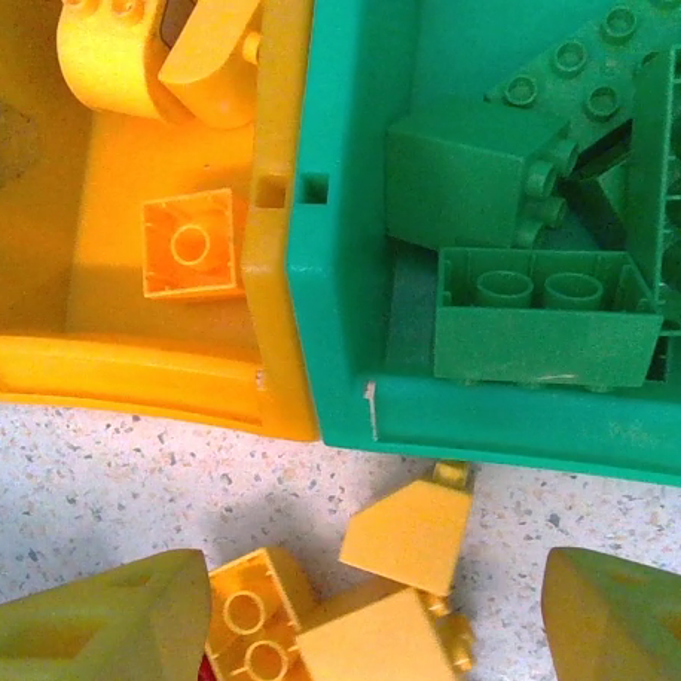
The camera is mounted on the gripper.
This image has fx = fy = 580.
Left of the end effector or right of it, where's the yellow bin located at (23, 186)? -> left
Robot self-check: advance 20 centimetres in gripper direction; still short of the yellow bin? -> no
